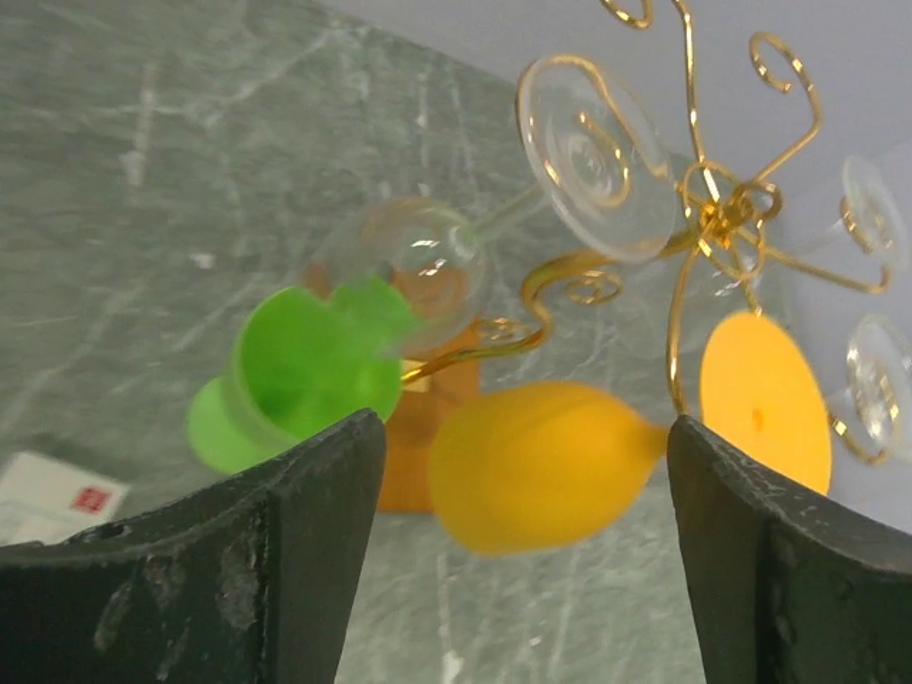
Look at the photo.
Input: For which would a laser rangefinder at the camera measure a longer light flight time: the orange disc @ (x=758, y=388) or the green cup @ (x=314, y=364)?
A) the green cup B) the orange disc
Output: A) the green cup
Input: Switching sharp focus from the green cup @ (x=314, y=364) to the orange disc @ (x=758, y=388), should the focus distance move farther or nearer?
A) nearer B) farther
Output: A) nearer
Input: Suppose a straight sweep across the picture passes the orange disc @ (x=758, y=388) and then the green cup @ (x=314, y=364). Does it end on the left or right side?
A) left B) right
Output: A) left
Input: If the green cup @ (x=314, y=364) is pushed straight away from the orange disc @ (x=758, y=388), which way does the green cup @ (x=314, y=364) slide in the image, left or right?
A) left B) right
Output: A) left
